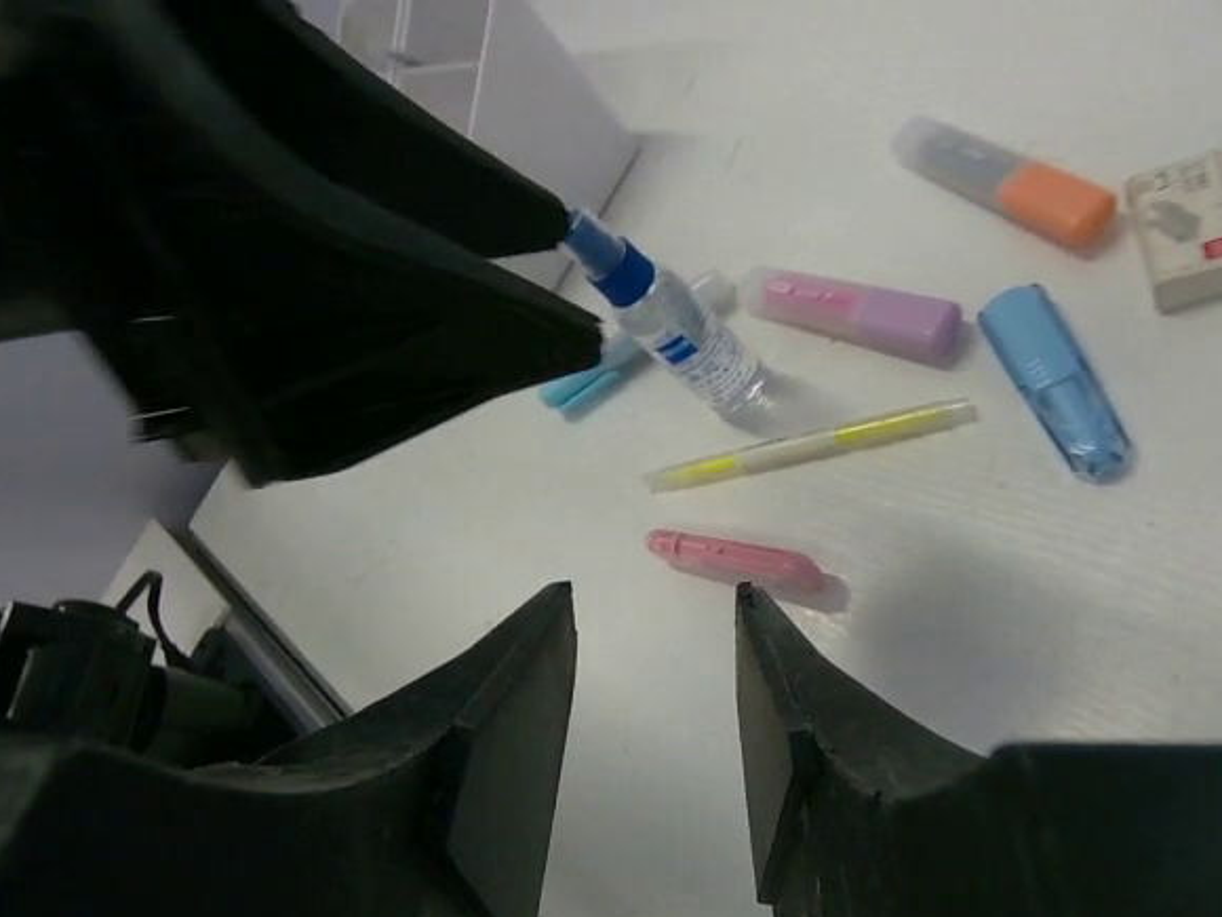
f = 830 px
Operator: Grasp planning: width of the pink marker at [915, 327] in mm? Number only.
Robot: 25
Operator: What's the z-distance of the pink marker at [915, 327] from the camera in mm? Number only.
Robot: 333
Operator: Where along the depth axis is the blue-capped bottle at [658, 310], counting from the camera in mm? Number only.
Robot: 325
